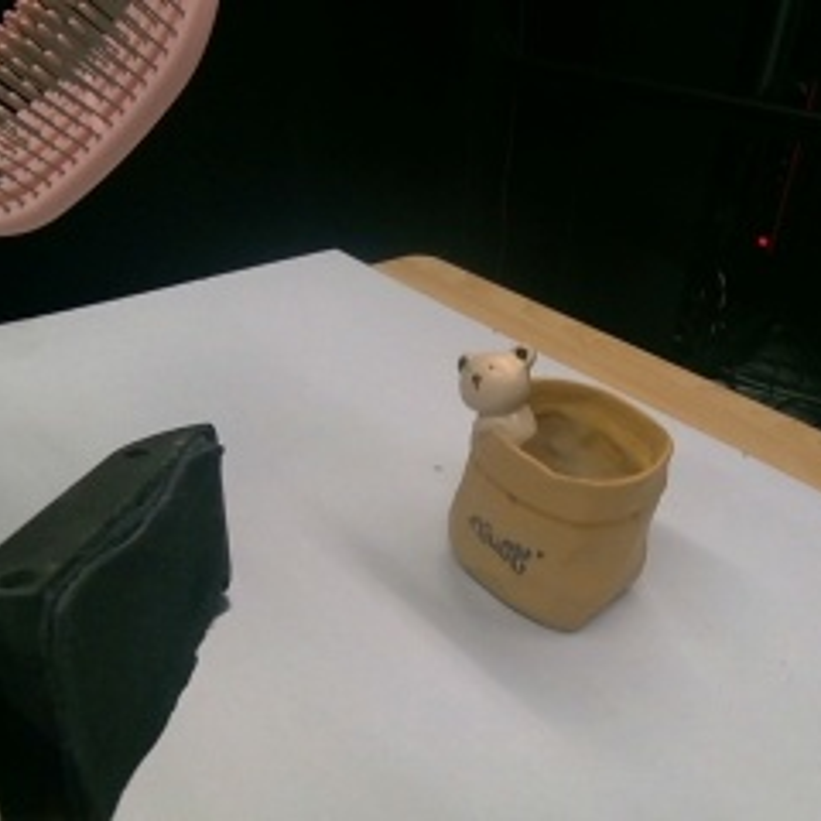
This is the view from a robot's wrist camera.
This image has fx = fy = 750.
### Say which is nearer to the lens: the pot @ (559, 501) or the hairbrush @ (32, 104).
I'd say the hairbrush.

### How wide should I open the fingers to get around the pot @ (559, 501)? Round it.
My estimate is 7 centimeters.

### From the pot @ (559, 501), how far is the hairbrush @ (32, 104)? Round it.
Straight line: 21 centimeters.

